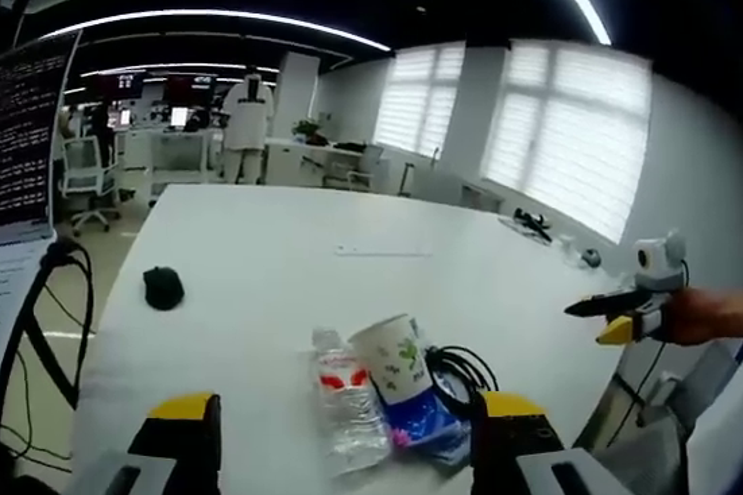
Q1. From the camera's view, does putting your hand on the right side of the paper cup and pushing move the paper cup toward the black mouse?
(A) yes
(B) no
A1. A

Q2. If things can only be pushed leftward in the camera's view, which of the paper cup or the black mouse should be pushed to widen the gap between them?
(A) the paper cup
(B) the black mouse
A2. B

